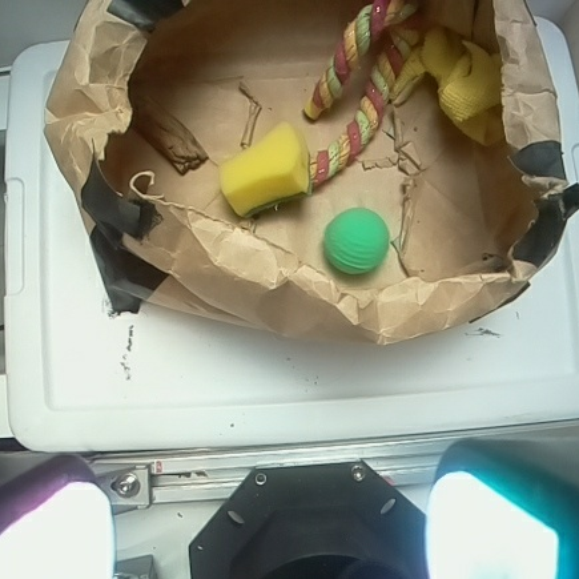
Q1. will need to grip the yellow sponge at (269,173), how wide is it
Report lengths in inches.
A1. 1.4

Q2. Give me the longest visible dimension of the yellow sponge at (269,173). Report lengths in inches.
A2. 2.2

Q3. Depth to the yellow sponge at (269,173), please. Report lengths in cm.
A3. 25.8

